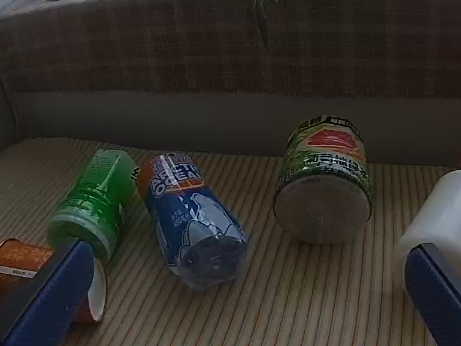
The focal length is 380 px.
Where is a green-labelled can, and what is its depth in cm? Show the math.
Position in the image: (322, 203)
Opposite edges: (278, 179), (369, 179)
Apparent size = 369 - 278 = 91 px
Actual size ≈ 7.5 cm
Depth = focal length * actual size / apparent size = 380 * 7.5 / 91 = 31.3 cm
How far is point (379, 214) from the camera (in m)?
0.350
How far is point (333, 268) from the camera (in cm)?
30.1
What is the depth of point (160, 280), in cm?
30.4
